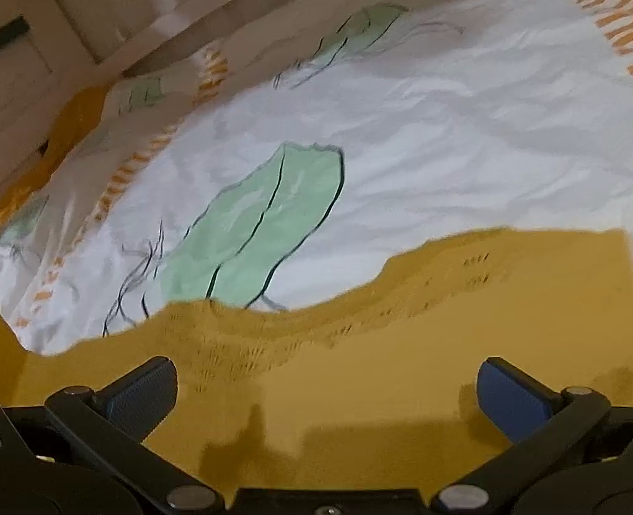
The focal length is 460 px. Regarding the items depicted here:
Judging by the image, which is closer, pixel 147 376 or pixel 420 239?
pixel 147 376

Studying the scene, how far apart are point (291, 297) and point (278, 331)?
30mm

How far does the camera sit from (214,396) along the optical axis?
10.34 inches

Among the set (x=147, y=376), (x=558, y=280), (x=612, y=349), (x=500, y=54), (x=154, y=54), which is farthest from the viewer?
(x=154, y=54)

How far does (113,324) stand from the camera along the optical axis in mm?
422

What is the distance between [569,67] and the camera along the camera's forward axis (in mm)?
324

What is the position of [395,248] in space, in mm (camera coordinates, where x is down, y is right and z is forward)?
(-5, 47, 274)

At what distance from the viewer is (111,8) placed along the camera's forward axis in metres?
1.085

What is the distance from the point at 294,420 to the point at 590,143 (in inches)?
9.37

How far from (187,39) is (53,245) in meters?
0.668

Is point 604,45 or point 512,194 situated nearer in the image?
point 512,194

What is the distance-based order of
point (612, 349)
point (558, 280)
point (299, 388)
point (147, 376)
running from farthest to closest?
1. point (299, 388)
2. point (558, 280)
3. point (612, 349)
4. point (147, 376)

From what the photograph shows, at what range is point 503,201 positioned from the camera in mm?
254

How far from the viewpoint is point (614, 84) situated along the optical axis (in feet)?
0.910

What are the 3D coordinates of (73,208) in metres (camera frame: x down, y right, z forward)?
(-0.088, -0.441, 0.755)

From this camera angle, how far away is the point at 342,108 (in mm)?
506

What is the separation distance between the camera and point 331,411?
0.208 metres

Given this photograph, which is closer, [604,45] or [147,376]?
[147,376]

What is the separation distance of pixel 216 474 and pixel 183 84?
3.346 ft

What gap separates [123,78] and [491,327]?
50.90 inches

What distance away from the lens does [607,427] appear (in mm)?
75

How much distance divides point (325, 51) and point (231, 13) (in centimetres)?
44.3

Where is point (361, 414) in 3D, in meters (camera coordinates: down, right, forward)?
(0.070, 0.020, 0.198)
